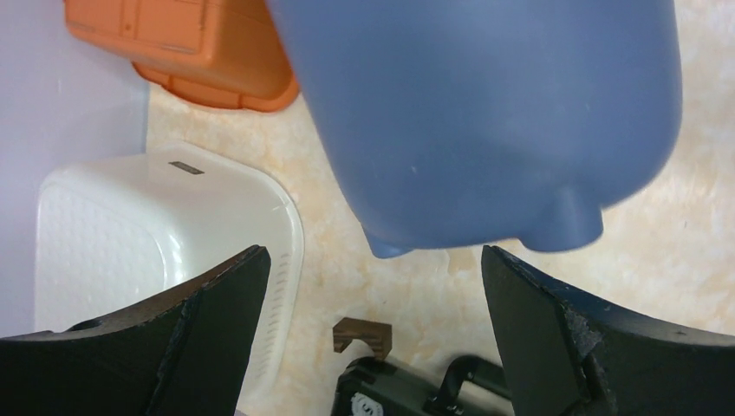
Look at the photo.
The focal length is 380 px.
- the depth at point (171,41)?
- Somewhere near 0.344 meters.
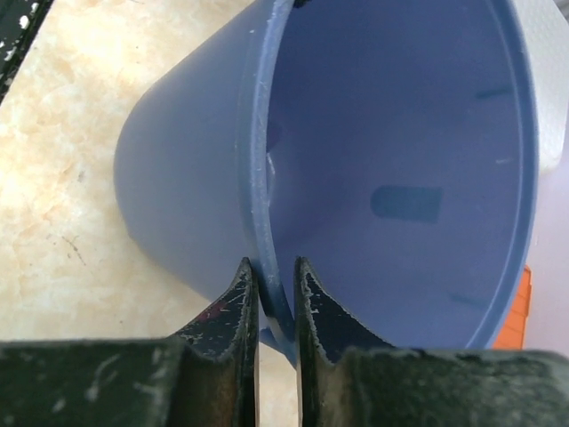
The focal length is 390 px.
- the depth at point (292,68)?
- Somewhere near 0.289 meters.
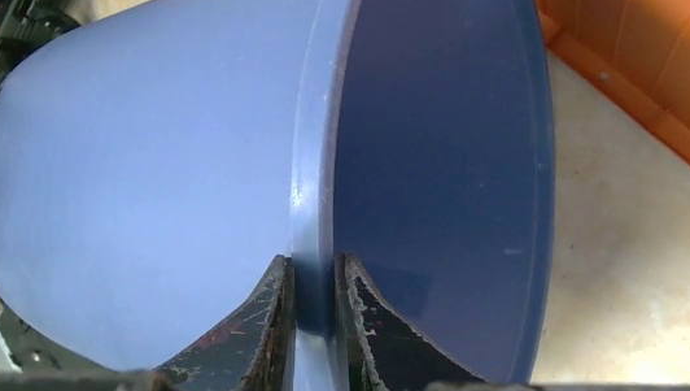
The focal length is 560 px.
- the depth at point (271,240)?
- Somewhere near 0.147 meters.
